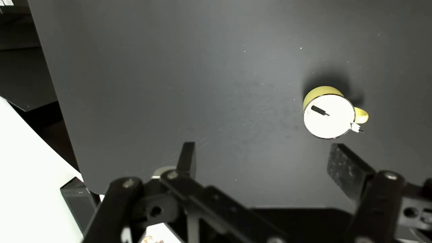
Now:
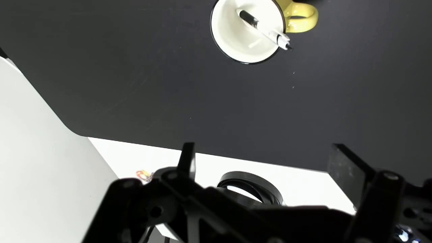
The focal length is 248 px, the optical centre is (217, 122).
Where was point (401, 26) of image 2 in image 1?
[407, 127]
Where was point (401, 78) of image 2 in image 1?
[406, 158]
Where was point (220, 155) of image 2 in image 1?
hidden
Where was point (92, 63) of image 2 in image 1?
[159, 126]
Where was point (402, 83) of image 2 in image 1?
[407, 161]
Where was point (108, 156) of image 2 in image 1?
hidden
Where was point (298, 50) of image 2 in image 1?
hidden
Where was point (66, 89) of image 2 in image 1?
[113, 146]
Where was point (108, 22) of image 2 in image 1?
[193, 98]
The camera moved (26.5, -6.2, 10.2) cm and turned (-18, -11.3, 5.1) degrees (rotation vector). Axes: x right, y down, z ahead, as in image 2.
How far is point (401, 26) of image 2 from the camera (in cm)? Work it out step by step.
Match in image 1: (407, 127)
Lens distortion: small
Corrected for the turn = (407, 127) rotated by (18, 11.3, -5.1) degrees = (513, 14)
Shift in x = 513 − 401 = 112 px
Pixels from centre = 513 − 217 = 296 px
Depth = (focal length × move right − pixels from centre × move ahead) / shift = (248 × 26.5 − 296 × 10.2) / 112 = (6572 − 3019.2) / 112 = 3552.8 / 112 = 31.7 cm
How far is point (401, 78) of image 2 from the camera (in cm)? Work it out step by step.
Match in image 1: (406, 158)
Lens distortion: small
Corrected for the turn = (406, 158) rotated by (18, 11.3, -5.1) degrees = (502, 55)
Shift in x = 502 − 401 = 101 px
Pixels from centre = 502 − 217 = 285 px
Depth = (focal length × move right − pixels from centre × move ahead) / shift = (248 × 26.5 − 285 × 10.2) / 101 = (6572 − 2907) / 101 = 3665 / 101 = 36.3 cm
